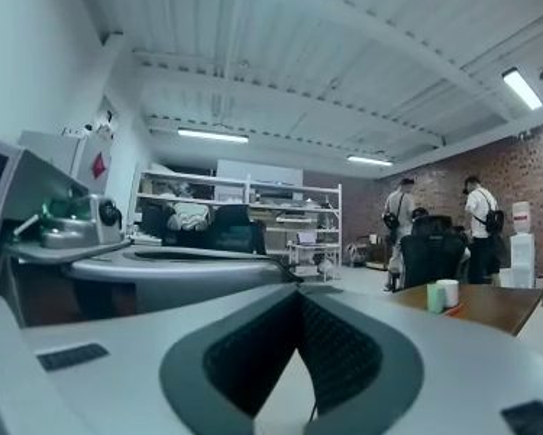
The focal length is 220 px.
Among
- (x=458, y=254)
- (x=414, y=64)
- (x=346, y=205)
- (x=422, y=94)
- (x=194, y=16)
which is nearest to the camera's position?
(x=458, y=254)

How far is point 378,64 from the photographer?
1907 mm

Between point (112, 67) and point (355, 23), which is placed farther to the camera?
point (112, 67)

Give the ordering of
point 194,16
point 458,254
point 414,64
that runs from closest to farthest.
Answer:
point 458,254 < point 194,16 < point 414,64

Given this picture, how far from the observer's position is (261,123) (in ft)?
12.441

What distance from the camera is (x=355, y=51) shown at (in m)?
1.771

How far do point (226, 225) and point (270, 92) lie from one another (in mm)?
2007

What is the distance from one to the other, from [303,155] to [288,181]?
66.6 cm

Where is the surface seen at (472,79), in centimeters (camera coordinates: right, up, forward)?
(244.7, 159.4, 166.8)

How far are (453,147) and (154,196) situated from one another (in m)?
5.625

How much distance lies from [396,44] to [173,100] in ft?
10.843

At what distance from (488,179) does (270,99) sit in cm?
374.5

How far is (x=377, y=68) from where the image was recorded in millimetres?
1983

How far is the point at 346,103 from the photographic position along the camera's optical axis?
2.820 m

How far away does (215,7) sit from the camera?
142.5cm

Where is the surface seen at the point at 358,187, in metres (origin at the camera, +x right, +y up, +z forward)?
(2.126, 0.690, 5.073)

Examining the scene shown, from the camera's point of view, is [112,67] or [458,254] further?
[112,67]

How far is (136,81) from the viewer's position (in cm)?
231.4

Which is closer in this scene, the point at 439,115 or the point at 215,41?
the point at 215,41

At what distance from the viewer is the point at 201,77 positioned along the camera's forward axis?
2455mm

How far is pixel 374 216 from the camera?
16.269 feet

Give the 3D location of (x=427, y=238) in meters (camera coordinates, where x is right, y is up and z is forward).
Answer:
(1.095, -0.187, 1.345)

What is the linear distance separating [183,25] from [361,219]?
504.1 cm
